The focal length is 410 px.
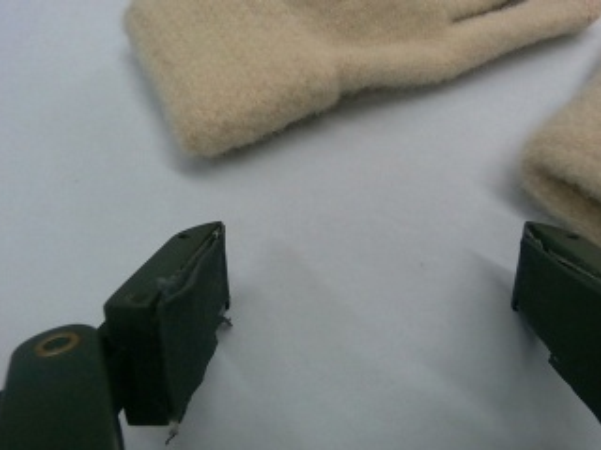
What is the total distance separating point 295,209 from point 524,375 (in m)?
0.08

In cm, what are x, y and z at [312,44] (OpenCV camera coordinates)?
(0.4, -5.7, 12.7)

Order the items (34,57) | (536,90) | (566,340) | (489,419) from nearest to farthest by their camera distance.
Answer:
(566,340) → (489,419) → (536,90) → (34,57)

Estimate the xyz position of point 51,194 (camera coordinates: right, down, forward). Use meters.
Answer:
(-0.077, -0.010, 0.134)

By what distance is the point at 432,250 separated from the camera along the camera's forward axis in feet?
0.38

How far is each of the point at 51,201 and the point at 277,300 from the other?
78 mm

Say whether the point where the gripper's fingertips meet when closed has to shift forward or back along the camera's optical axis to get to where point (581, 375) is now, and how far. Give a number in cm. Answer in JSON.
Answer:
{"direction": "back", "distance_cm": 4.2}

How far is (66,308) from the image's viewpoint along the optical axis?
0.12 m

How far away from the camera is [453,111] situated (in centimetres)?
13.8

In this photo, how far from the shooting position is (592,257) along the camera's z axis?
0.230ft

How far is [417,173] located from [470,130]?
1.04 inches

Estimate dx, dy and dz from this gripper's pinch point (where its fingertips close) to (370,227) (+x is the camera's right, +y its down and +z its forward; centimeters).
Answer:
(0.2, -0.6, 0.9)

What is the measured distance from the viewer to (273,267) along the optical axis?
0.12m

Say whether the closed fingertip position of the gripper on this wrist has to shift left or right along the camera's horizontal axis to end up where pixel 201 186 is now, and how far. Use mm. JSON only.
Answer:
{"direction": "left", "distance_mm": 50}

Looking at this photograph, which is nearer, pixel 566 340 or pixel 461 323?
pixel 566 340

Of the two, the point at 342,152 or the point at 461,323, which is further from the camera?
the point at 342,152

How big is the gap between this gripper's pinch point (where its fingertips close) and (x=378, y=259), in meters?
0.007

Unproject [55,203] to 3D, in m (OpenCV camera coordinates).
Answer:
(-0.075, -0.007, 0.132)

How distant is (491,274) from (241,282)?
7.0 cm

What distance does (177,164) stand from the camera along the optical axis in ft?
0.45

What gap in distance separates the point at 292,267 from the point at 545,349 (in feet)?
0.23

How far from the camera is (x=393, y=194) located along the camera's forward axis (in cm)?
12.5

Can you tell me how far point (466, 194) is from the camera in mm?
123

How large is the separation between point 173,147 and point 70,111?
4.2cm

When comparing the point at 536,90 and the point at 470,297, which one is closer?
the point at 470,297

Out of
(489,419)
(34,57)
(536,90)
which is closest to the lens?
(489,419)

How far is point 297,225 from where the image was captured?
0.12 m
